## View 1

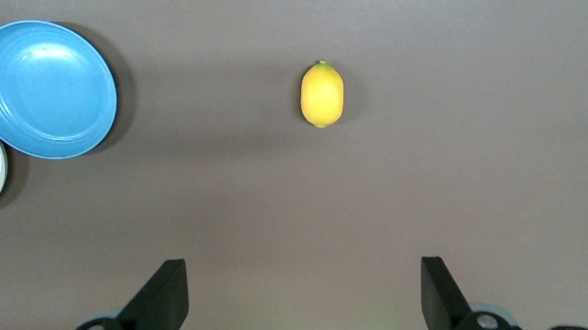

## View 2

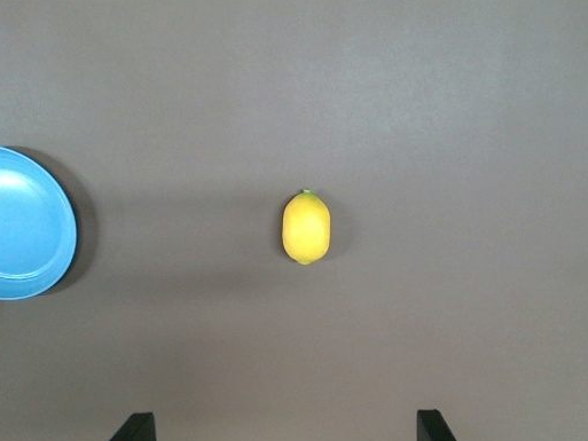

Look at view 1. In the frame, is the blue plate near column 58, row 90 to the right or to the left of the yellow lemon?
Left.
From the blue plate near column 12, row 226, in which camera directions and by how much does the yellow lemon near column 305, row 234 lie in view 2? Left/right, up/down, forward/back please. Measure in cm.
Right by 38.0cm, then down by 1.3cm, then back by 4.1cm.
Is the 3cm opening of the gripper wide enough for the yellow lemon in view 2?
Nope.
